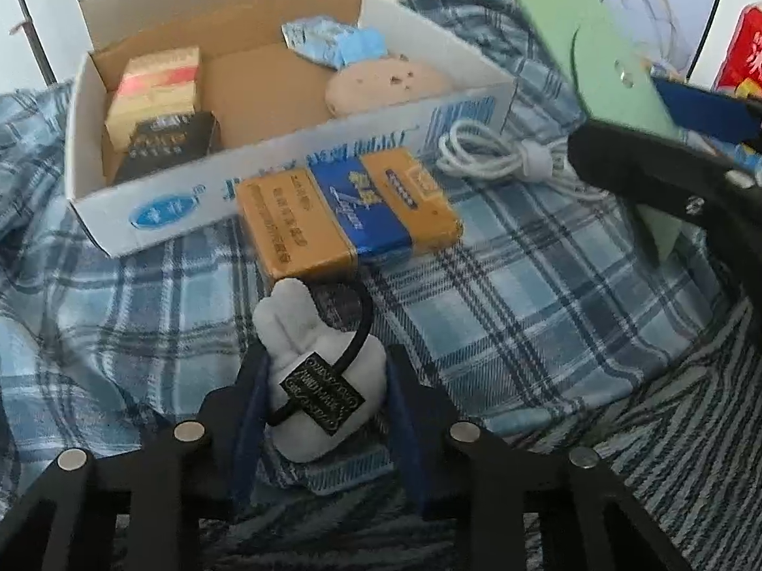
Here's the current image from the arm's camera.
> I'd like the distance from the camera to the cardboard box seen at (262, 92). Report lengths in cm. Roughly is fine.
That's 25 centimetres.
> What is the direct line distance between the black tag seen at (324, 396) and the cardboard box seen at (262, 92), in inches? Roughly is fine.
Estimated: 8 inches.
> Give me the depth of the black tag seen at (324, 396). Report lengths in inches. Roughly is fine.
Its depth is about 4 inches.
